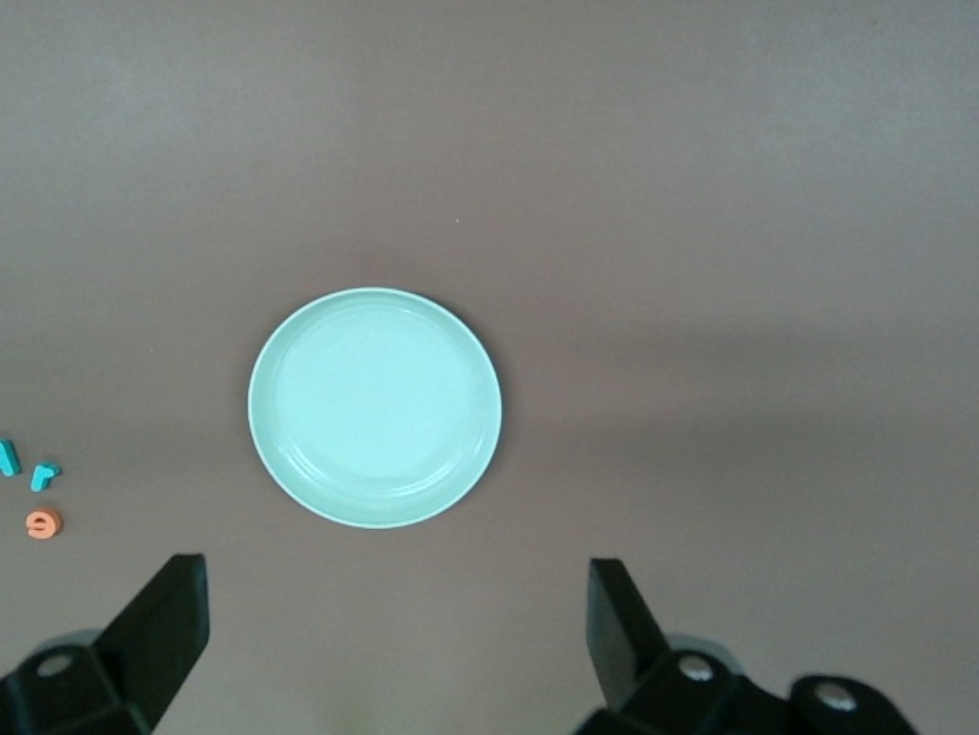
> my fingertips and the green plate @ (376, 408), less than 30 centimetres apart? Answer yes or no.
No.
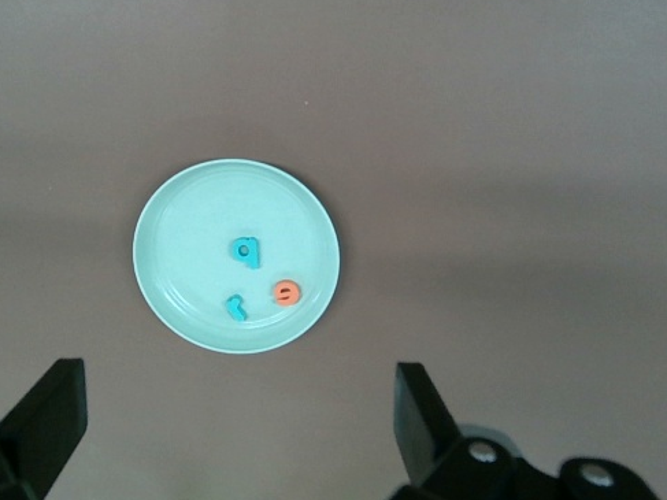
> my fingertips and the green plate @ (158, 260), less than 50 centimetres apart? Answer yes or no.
Yes.
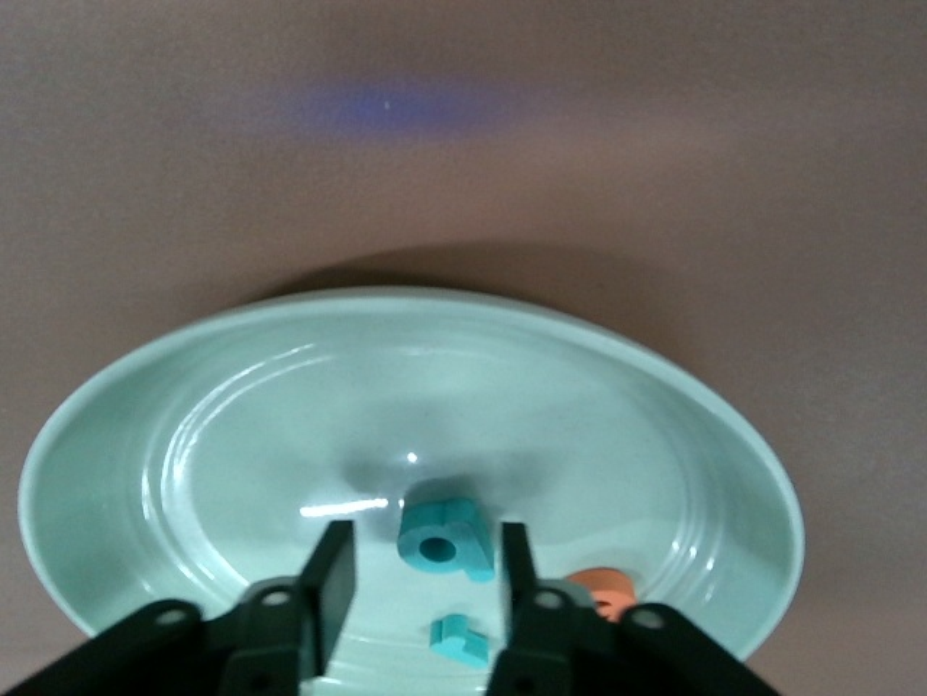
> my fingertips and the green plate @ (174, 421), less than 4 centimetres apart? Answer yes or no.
No.
